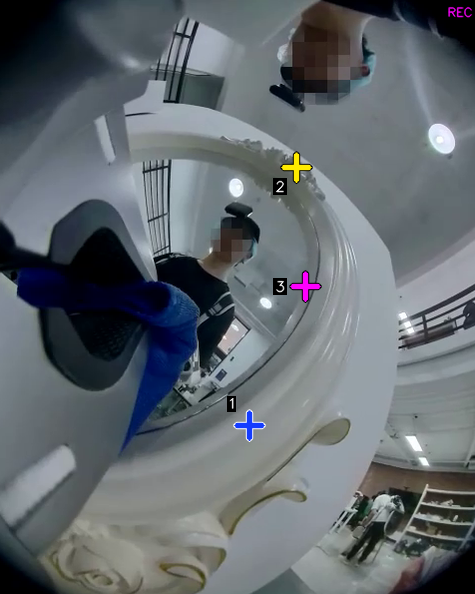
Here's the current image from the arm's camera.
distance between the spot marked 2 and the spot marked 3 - 31.2 cm.
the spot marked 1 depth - 7.3 cm.
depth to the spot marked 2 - 27.9 cm.
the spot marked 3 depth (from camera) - 17.5 cm.
